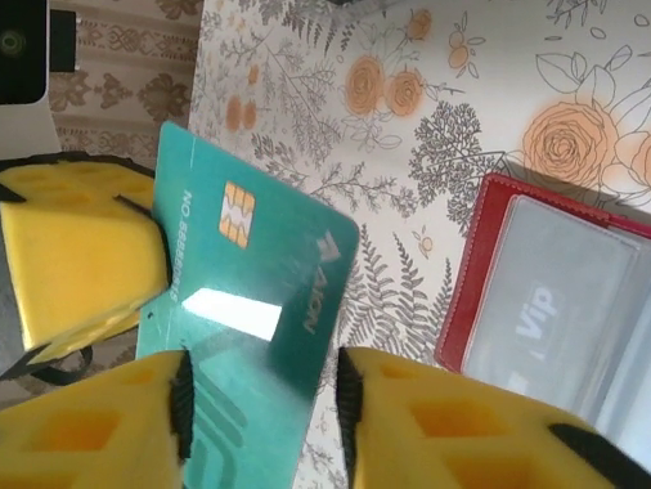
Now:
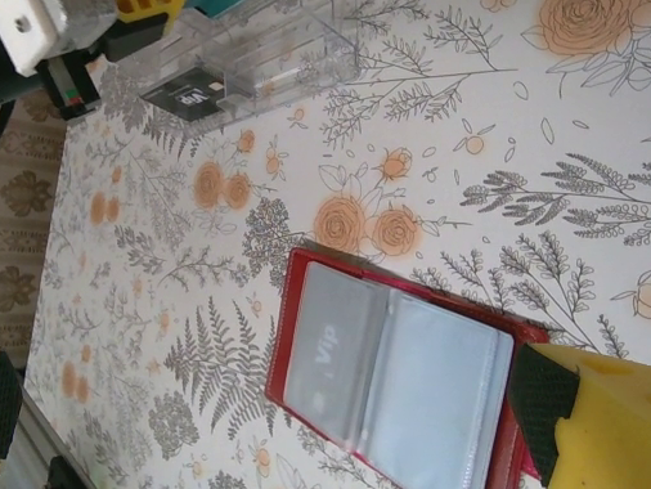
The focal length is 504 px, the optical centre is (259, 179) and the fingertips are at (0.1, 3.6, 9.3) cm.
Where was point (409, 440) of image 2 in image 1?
out of view
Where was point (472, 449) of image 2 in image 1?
out of view
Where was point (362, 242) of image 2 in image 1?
[609, 171]
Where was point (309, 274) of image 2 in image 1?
[513, 213]
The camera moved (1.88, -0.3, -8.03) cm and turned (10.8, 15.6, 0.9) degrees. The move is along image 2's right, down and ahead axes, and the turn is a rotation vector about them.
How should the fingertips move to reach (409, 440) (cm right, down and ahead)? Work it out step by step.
In image 1: out of view, so can't triangulate
Depth ≈ 25.5 cm
Right of the camera ≈ 7.7 cm
Down from the camera ≈ 13.4 cm
From the fingertips = (right, down, depth) - fingertips = (7.7, 13.4, 25.5) - (0.1, 3.6, 9.3) = (7.6, 9.8, 16.2) cm
Between the fingers? no
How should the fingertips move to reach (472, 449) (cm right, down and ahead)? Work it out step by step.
In image 1: out of view, so can't triangulate
Depth ≈ 23.0 cm
Right of the camera ≈ 9.9 cm
Down from the camera ≈ 12.5 cm
From the fingertips = (right, down, depth) - fingertips = (9.9, 12.5, 23.0) - (0.1, 3.6, 9.3) = (9.8, 8.9, 13.7) cm
Between the fingers? no
